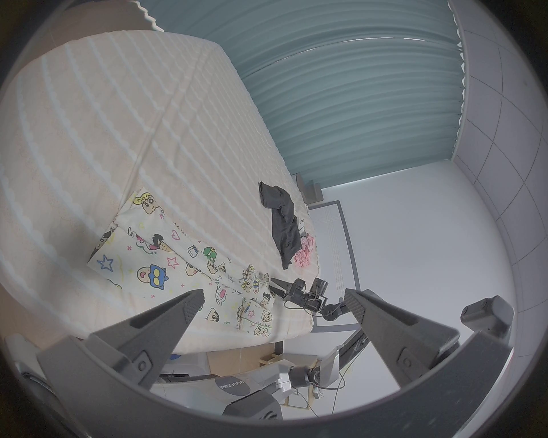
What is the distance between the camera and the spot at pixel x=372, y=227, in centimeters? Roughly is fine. 149
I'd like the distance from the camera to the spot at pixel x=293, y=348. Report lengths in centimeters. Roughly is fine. 116
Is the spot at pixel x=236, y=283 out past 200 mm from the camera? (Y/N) Y
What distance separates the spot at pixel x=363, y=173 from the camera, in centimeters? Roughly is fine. 184
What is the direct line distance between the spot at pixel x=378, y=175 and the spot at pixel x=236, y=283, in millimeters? 2326
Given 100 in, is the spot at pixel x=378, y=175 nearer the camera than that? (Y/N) Y
